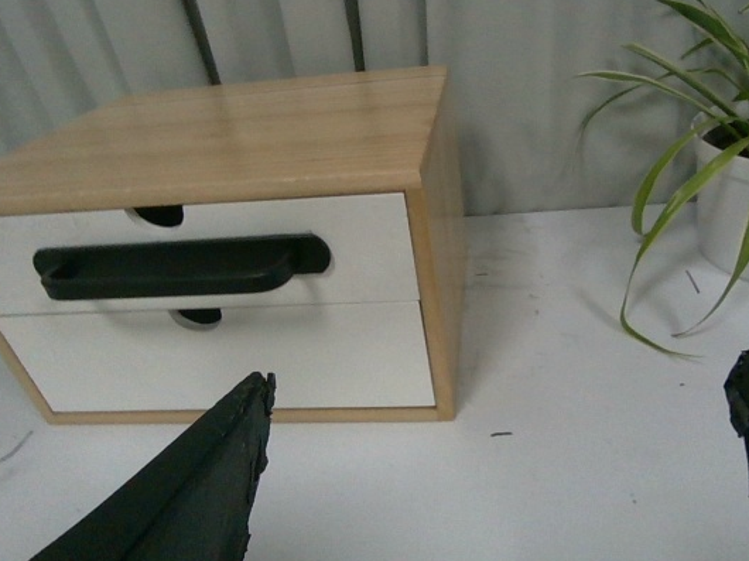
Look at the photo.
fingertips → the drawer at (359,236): 0.252 meters.
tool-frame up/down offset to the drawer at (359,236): Down: 0.097 meters.
